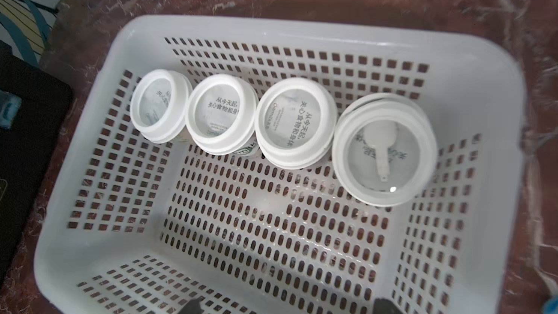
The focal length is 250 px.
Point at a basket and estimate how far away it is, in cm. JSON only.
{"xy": [170, 224], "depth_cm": 32.1}
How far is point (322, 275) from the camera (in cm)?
25.1
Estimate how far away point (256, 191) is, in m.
0.290
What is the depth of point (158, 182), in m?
0.319
